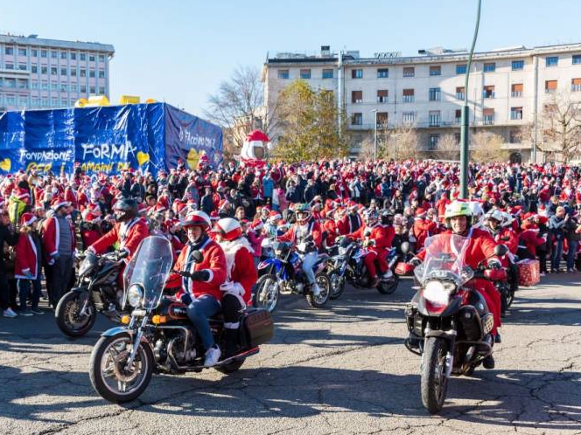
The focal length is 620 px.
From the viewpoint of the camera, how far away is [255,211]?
2070cm

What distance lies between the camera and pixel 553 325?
9.17 meters

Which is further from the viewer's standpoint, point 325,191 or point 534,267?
point 325,191

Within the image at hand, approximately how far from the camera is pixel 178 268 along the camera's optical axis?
6451 mm

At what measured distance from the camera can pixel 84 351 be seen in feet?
24.4

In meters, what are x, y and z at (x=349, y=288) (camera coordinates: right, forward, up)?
(1.21, 12.83, -1.46)

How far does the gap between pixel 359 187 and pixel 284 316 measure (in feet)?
56.9

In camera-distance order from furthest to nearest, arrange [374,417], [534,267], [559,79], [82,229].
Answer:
[559,79] → [82,229] → [534,267] → [374,417]

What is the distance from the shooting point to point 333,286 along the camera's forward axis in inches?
445

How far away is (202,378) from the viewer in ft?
21.0

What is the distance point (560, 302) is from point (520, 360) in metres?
4.66

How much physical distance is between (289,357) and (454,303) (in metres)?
2.54

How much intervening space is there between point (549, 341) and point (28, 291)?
7.76 m

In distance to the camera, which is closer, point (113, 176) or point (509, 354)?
point (509, 354)

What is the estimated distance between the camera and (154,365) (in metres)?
5.71

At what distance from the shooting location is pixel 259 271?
1098 centimetres

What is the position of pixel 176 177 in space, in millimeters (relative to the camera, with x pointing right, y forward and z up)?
(-3851, 21068, 1343)

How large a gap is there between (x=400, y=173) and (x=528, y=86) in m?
53.1

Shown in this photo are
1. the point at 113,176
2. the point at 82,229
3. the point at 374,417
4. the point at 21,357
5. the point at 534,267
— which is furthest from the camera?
the point at 113,176

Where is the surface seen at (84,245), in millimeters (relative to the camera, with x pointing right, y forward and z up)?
(-4011, 12162, -553)

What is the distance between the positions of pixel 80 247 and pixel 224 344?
36.5ft

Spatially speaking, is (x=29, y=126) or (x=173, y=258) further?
(x=29, y=126)

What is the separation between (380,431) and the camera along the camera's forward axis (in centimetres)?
496
